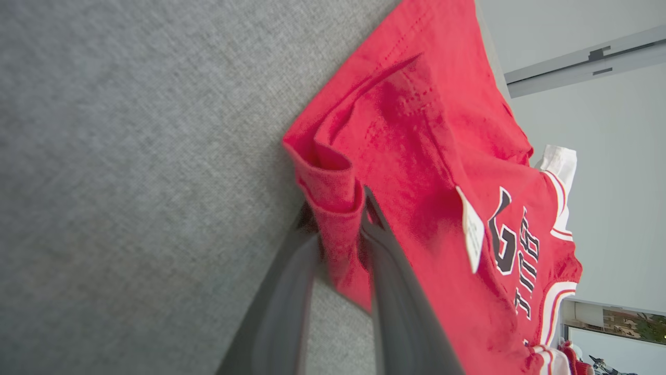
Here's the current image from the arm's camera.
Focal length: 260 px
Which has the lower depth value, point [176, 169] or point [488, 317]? point [176, 169]
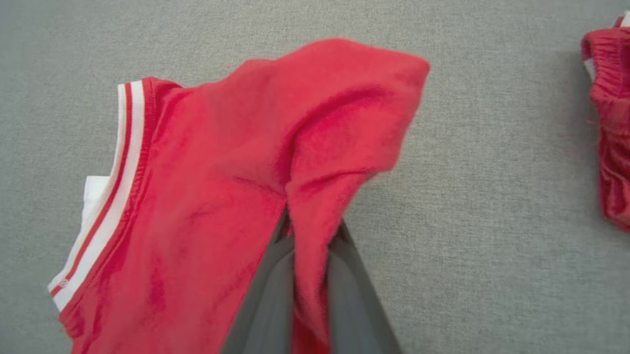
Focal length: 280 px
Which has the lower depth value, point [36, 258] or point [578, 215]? point [578, 215]
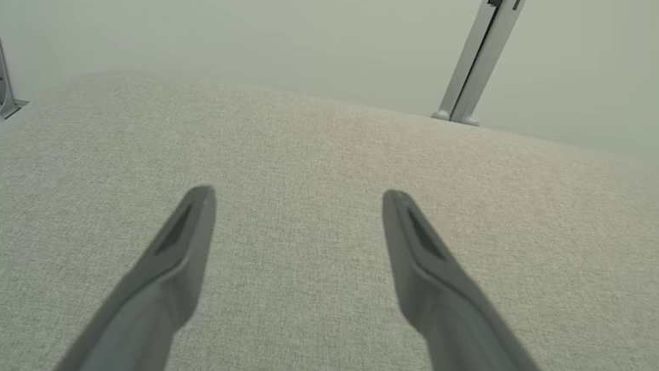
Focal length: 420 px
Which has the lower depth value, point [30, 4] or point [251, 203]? point [251, 203]
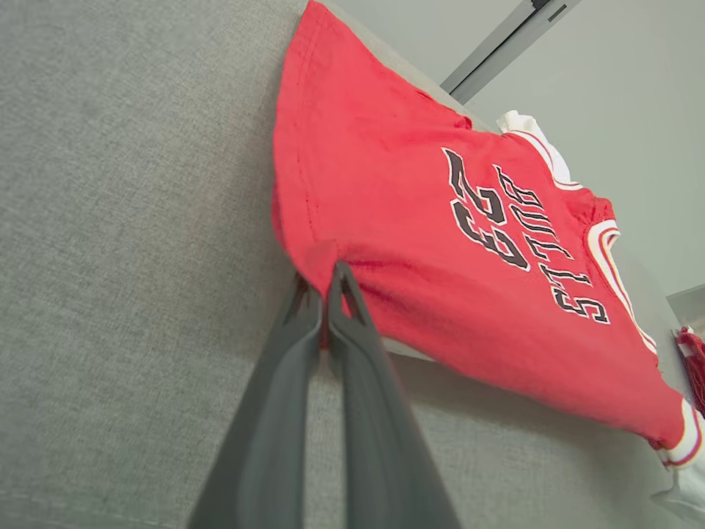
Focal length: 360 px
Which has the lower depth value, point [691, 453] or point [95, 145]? point [95, 145]
